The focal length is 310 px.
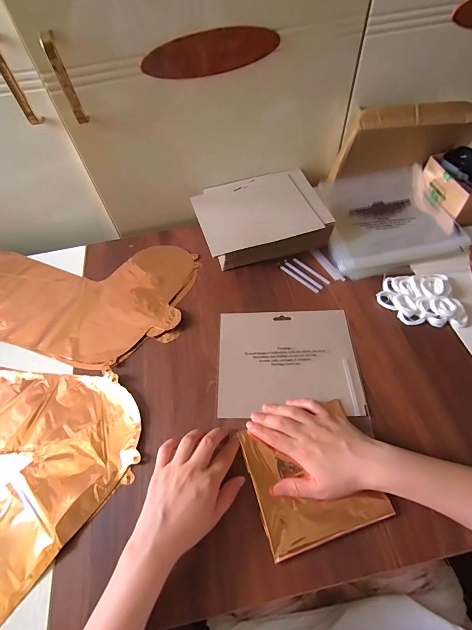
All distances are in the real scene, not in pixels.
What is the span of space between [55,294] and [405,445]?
58.7 centimetres

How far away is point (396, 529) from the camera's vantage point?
1.105 ft

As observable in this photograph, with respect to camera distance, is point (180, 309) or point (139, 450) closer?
point (139, 450)

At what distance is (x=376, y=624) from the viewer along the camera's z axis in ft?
1.253

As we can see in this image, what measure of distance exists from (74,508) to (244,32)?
0.625 metres

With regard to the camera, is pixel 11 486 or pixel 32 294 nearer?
pixel 11 486

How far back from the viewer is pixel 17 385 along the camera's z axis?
1.499 ft

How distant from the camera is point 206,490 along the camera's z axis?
1.072ft

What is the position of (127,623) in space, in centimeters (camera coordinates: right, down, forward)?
(-9.2, 26.3, 26.8)

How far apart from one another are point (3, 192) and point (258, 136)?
0.639m

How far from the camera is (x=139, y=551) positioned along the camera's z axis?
11.54 inches

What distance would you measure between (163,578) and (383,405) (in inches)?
12.34

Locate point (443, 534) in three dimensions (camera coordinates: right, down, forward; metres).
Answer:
(0.218, 0.230, 0.329)

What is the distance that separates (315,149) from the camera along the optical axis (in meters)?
0.792

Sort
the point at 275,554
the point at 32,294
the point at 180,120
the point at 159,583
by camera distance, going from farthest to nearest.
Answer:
the point at 180,120 → the point at 32,294 → the point at 275,554 → the point at 159,583

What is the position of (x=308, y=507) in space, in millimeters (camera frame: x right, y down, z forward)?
(81, 214, 349)

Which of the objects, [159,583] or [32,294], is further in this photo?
[32,294]

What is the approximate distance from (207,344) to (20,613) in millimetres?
348

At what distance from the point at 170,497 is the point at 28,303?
427 mm

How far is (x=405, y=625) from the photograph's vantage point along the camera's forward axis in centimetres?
37.7

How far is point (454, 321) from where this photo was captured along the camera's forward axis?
1.515 ft

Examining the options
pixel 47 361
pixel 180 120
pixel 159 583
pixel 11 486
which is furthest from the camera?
pixel 180 120

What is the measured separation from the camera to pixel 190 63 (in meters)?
0.425
